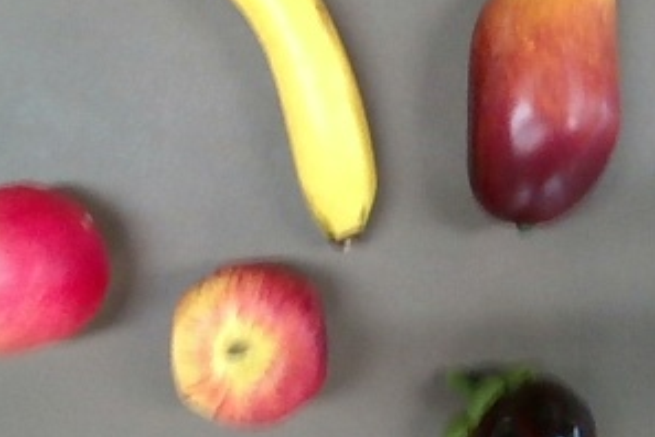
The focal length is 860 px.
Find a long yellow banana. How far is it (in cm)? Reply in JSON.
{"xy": [265, 40], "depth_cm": 37.5}
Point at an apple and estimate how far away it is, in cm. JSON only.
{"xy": [250, 345], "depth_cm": 35.4}
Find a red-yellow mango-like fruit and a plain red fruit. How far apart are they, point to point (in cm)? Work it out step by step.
Red-yellow mango-like fruit: pixel (543, 87), depth ≈ 35.2 cm
Plain red fruit: pixel (12, 268), depth ≈ 35.0 cm
Gap in the image plane ≈ 23.1 cm
Depth gap = 35.2 − 35.0 = 0.2 cm
Total distance = √(gap in the image plane² + depth gap²) = √(23.1² + 0.2²) = 23.1 cm
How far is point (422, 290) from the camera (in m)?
0.412
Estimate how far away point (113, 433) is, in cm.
42.0
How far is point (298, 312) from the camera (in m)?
0.362
